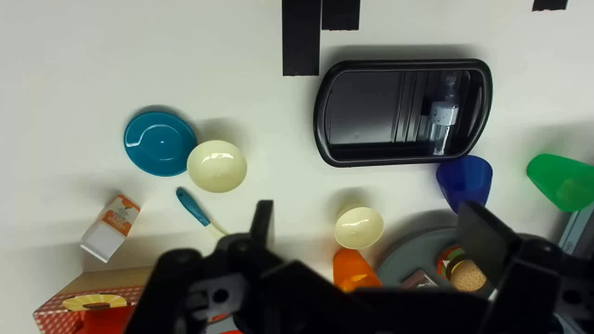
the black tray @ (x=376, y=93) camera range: 48.9 centimetres
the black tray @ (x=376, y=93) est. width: 15.2 centimetres
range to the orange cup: 54.6 centimetres
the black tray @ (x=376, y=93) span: 25.4 centimetres
